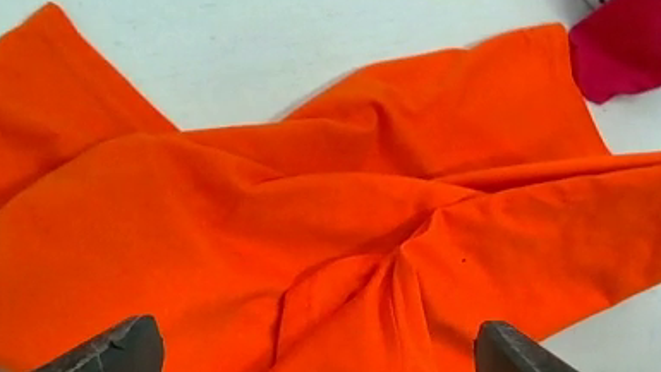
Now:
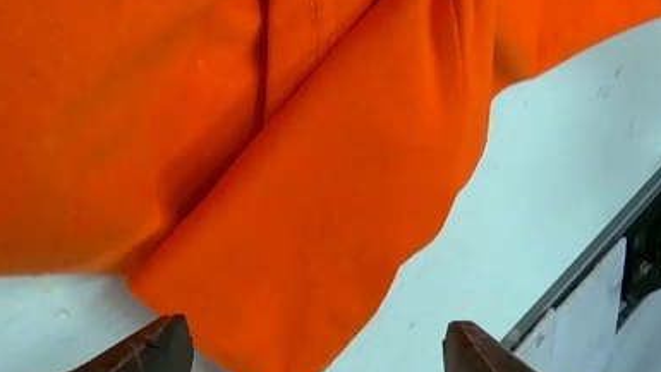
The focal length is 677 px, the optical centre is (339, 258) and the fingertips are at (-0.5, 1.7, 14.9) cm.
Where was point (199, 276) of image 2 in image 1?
out of view
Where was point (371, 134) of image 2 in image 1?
[336, 369]
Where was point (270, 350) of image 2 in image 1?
out of view
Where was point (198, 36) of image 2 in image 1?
[239, 321]
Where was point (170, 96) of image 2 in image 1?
[220, 350]
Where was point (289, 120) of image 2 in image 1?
[285, 362]
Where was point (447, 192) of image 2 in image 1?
out of view
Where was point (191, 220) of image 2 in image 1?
out of view
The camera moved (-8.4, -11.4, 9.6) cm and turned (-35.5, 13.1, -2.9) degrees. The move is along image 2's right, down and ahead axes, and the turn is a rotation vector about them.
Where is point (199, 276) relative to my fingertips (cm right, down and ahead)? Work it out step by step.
Match in image 1: out of view, so can't triangulate
Estimated depth ≈ 19.6 cm
Right of the camera = (x - centre x) * depth / focal length = (199 - 339) * 19.6 / 677 = -4.1 cm
Down from the camera = (y - centre y) * depth / focal length = (276 - 258) * 19.6 / 677 = 0.5 cm
Offset = (right, down, depth) - fingertips = (-4.1, 0.5, 19.6) - (-0.5, 1.7, 14.9) = (-3.6, -1.2, 4.7) cm
Between the fingers? no
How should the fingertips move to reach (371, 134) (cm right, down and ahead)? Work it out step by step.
Match in image 1: (336, 369)
Lens distortion: small
Corrected for the turn = (336, 369) rotated by (35.5, -13.1, 2.9) degrees = (170, -85)
Shift in y = -85 - 134 = -219 px
Pixels from centre = -85 - 258 = -343 px
Depth = (focal length * move down - pixels from centre * move ahead) / shift = (677 * (-11.4) - (-343) * 9.6) / (-219) = (-7717.8 - (-3292.8)) / (-219) = -4425 / (-219) = 20.2 cm
Right of the camera = (x - centre x) * depth / focal length = (371 - 339) * 20.2 / 677 = 1.0 cm
Down from the camera = (y - centre y) * depth / focal length = (134 - 258) * 20.2 / 677 = -3.7 cm
Offset = (right, down, depth) - fingertips = (1.0, -3.7, 20.2) - (-0.5, 1.7, 14.9) = (1.5, -5.4, 5.3) cm
Between the fingers? no
